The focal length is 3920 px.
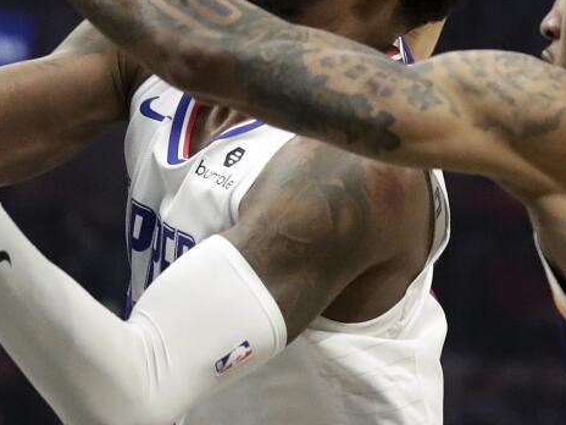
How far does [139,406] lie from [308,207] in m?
0.67

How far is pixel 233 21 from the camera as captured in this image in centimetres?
544

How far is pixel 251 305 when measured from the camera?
5.70m

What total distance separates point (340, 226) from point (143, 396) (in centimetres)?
68

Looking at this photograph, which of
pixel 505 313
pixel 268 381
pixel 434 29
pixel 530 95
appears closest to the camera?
pixel 530 95

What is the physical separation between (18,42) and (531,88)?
2486 cm

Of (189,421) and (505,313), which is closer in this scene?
(189,421)

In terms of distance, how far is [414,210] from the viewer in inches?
247

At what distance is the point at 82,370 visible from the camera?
5.32 meters

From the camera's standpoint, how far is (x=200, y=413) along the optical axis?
21.4ft

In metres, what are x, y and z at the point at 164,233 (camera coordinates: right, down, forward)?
(-0.20, 0.04, 6.70)

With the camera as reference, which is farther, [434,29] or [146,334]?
[434,29]

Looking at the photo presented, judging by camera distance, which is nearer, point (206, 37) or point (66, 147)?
point (206, 37)

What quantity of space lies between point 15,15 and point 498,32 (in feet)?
14.7

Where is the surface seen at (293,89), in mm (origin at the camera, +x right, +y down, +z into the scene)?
(14, -164, 5236)

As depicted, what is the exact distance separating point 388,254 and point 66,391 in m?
1.02

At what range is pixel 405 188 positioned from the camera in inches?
246

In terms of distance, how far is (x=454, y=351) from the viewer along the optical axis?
91.0 feet

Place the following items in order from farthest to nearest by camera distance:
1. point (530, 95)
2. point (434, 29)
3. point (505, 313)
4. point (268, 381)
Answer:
point (505, 313) → point (434, 29) → point (268, 381) → point (530, 95)

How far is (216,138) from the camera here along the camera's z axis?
21.8ft

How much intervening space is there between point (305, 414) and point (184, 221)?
0.42 meters

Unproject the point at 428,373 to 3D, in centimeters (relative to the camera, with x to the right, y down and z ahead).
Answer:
(25, 27, 660)

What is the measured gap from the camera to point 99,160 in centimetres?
2960
